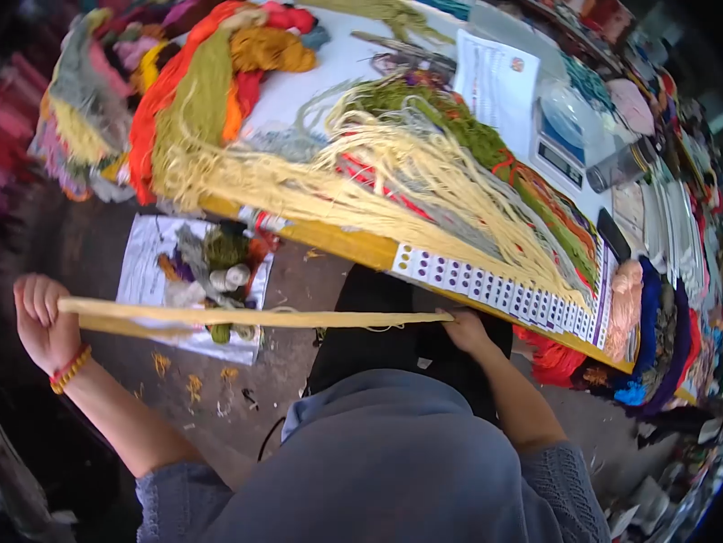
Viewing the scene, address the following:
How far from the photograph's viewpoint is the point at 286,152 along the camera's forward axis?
1.332 ft

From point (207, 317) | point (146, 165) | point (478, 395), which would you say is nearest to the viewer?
point (207, 317)

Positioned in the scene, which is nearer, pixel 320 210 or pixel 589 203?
pixel 320 210

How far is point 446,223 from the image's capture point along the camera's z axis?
1.302ft

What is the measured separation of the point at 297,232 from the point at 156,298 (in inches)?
36.87

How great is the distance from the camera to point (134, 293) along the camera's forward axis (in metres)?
0.89

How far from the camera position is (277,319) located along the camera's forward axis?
286 mm

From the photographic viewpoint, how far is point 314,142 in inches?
16.44

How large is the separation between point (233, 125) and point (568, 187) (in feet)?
2.17

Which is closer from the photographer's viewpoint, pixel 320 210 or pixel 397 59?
pixel 320 210

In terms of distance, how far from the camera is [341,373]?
493 mm

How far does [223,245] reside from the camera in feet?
3.17

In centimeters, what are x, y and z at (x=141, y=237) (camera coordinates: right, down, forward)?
(-97.1, -16.4, 94.6)

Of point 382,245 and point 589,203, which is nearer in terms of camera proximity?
point 382,245

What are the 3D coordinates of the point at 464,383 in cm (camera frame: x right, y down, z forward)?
(19.7, 20.9, 47.3)

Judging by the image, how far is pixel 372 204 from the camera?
38.9cm

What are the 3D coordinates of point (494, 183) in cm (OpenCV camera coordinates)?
(21.8, -14.4, 40.1)

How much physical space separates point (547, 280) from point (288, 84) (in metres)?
0.60

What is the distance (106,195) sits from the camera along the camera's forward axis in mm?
447

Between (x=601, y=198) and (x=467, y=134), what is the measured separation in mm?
432

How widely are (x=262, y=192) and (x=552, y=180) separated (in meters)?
0.55

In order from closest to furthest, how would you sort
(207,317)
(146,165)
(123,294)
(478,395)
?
(207,317), (146,165), (478,395), (123,294)

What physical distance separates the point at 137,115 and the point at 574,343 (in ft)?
2.95
